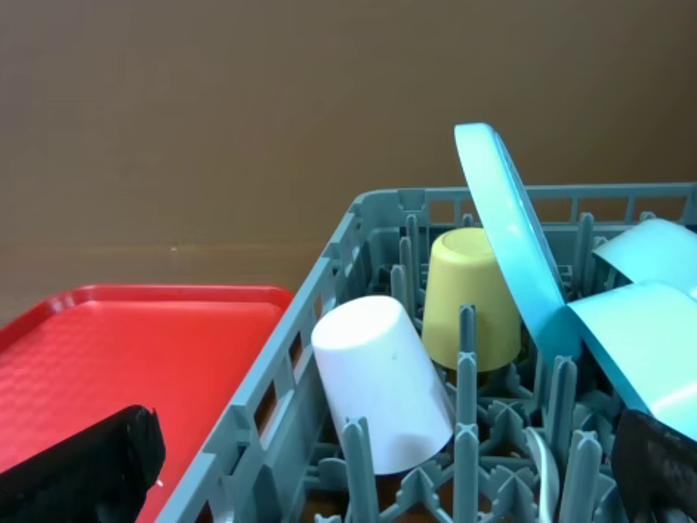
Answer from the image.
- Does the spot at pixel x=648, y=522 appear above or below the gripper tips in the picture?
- below
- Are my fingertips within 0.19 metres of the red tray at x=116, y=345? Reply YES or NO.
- NO
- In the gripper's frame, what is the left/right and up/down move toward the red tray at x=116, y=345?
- left 0.257 metres, then down 0.196 metres
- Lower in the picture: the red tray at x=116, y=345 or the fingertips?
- the fingertips
